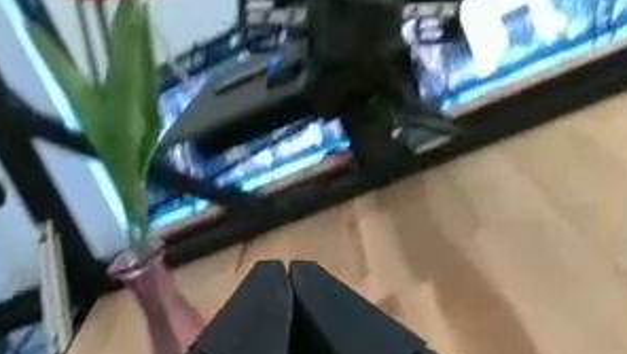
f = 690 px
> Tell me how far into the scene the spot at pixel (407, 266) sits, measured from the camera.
~21.9 in
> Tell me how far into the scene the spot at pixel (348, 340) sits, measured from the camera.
~3.0 in
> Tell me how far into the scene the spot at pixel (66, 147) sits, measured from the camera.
~28.2 in
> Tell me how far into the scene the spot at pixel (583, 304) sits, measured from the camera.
~16.9 in
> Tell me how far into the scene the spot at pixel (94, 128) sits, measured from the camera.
~13.6 in
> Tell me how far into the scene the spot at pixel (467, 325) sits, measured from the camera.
~17.8 in
